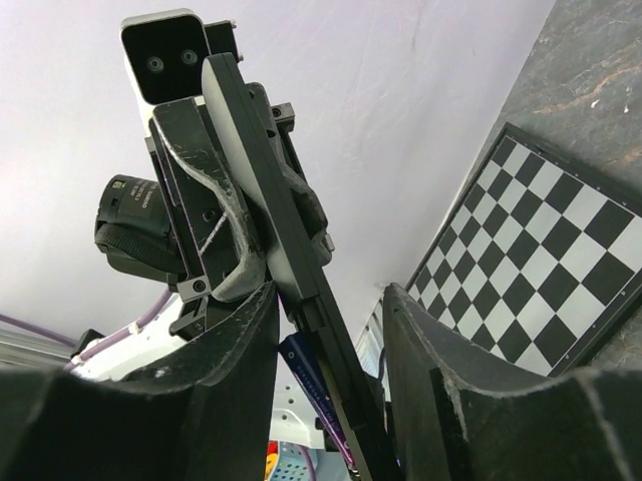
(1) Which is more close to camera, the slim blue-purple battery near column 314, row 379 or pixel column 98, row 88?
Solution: slim blue-purple battery near column 314, row 379
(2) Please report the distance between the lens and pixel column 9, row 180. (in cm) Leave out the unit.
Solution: 66.0
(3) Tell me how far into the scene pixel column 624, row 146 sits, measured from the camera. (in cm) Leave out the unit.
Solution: 39.9
